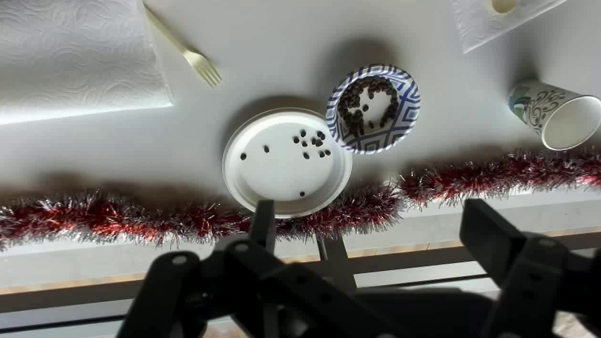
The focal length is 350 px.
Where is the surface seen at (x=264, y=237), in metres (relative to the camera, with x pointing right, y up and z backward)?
(-0.013, -0.025, -0.126)

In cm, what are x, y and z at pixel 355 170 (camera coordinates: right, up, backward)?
(10.3, -0.3, -65.0)

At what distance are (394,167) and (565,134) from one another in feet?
0.884

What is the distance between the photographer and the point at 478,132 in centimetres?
63.3

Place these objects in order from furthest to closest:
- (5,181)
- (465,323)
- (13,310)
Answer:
(13,310)
(5,181)
(465,323)

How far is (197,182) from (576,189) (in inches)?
30.41

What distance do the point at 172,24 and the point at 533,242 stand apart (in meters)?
0.495

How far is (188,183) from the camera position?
2.052 ft

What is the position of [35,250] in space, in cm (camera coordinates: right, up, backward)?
(-50.1, -15.3, -66.2)

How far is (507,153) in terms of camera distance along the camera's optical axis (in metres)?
0.667

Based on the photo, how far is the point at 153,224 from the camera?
2.053 ft

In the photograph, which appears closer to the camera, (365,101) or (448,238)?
(365,101)

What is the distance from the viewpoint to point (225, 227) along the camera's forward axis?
2.114 ft

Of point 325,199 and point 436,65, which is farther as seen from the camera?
point 325,199

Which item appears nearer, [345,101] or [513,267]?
[513,267]

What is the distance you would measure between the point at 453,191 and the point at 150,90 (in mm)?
548

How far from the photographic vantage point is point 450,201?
66.7 centimetres

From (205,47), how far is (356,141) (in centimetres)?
27.4

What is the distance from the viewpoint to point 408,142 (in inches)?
24.74

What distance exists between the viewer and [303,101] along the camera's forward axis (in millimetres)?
562

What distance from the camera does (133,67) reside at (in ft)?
1.632

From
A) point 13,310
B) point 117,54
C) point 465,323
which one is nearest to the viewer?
point 465,323

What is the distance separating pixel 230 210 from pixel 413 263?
397mm
